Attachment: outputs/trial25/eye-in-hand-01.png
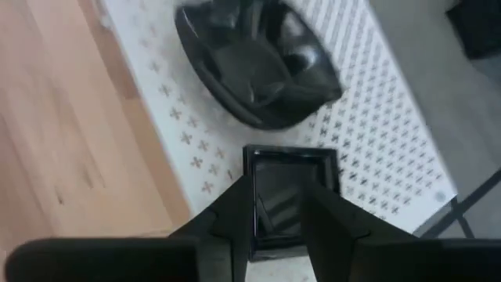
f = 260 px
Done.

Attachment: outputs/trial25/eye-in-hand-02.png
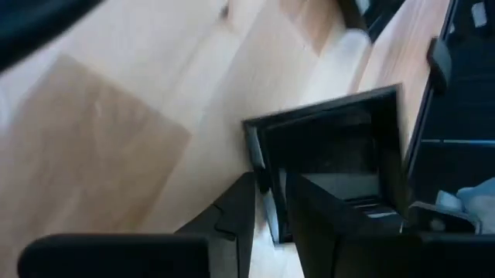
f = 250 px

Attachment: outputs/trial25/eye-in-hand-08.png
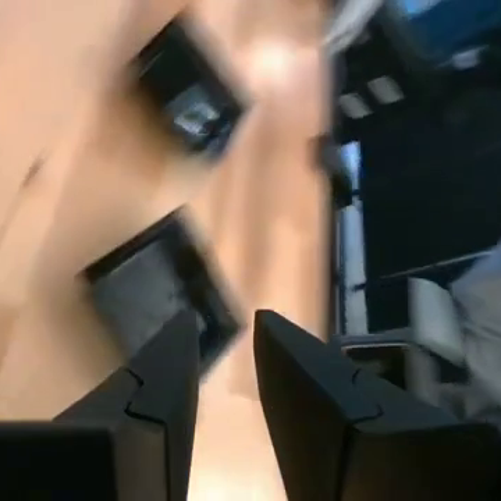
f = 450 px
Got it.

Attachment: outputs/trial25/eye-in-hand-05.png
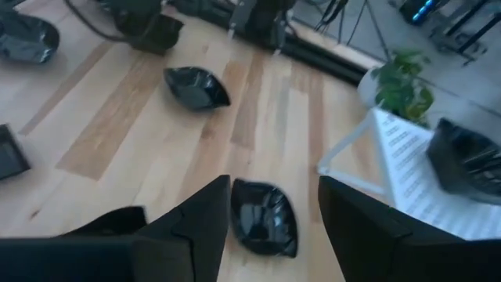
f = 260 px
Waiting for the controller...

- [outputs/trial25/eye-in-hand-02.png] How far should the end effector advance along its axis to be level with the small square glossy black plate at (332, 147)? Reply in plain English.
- The small square glossy black plate at (332, 147) lies ahead of the gripper tips, along the gripper axis, by 0.014 m.
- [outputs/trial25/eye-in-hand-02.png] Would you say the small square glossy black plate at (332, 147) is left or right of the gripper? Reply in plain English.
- The side of the gripper that the small square glossy black plate at (332, 147) is on is the right.
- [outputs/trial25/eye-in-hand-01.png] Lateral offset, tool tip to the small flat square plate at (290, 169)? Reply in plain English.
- The horizontal offset in the image from the tool tip to the small flat square plate at (290, 169) is 0.013 m to the right.
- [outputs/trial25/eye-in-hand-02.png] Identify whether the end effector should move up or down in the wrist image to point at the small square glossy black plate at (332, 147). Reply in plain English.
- Per the wrist feed, pointing the jaws at the small square glossy black plate at (332, 147) needs a move up.
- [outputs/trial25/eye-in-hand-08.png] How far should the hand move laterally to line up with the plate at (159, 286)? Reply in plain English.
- The left-right offset of the plate at (159, 286) with respect to the end effector is 0.022 m to the left.
